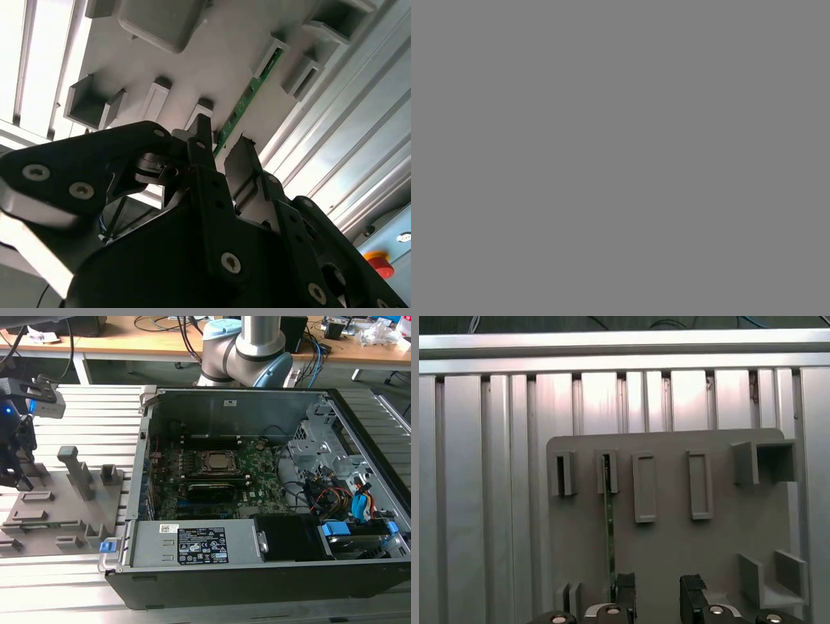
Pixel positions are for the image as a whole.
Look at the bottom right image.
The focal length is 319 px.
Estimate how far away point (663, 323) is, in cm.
114.8
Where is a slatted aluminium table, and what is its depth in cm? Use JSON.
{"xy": [464, 510], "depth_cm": 27.3}
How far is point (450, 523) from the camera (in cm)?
27.2
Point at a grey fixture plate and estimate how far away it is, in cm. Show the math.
Pixel: (719, 541)
Endpoints: (553, 547), (788, 538)
Apparent size = sqrt((788 - 553)**2 + (547 - 538)**2) = 235 px
True size ~ 20.4 cm
Depth = focal length * true size / apparent size = 319 * 20.4 / 235 = 27.7 cm
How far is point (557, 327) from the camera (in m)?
1.134
